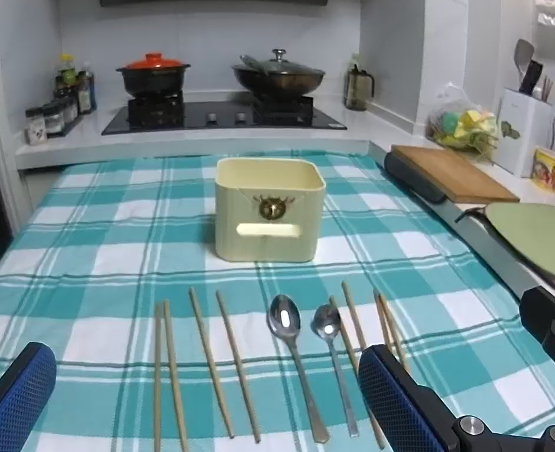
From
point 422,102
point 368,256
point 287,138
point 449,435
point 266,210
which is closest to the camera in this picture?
point 449,435

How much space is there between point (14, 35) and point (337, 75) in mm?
1267

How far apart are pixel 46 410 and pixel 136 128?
2.843 feet

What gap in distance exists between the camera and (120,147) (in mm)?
888

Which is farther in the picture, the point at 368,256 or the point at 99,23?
the point at 99,23

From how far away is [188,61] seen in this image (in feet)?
4.39

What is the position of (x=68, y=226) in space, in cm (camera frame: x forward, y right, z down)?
(60.1, -38.9, -0.1)

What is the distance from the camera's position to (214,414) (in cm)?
32.3

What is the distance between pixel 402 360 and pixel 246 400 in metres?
0.20

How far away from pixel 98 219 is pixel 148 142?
1.107ft

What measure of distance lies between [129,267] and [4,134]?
2.042ft

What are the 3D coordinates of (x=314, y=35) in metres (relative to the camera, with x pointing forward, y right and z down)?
(1.397, 0.190, -0.803)

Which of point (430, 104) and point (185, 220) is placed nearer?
point (185, 220)

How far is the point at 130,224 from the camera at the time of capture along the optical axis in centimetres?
63.1

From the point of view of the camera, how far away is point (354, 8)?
1370 millimetres

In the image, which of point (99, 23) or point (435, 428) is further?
point (99, 23)

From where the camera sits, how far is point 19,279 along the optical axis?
456 mm

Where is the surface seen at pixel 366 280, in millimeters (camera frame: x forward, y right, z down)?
(545, 139, 81)

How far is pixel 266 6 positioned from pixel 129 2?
546mm

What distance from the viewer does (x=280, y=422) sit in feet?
1.06

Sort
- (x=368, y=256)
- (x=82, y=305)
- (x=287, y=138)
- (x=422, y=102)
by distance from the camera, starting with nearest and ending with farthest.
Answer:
(x=82, y=305) < (x=368, y=256) < (x=287, y=138) < (x=422, y=102)

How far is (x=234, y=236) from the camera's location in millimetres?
538

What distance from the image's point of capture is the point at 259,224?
1.744 ft
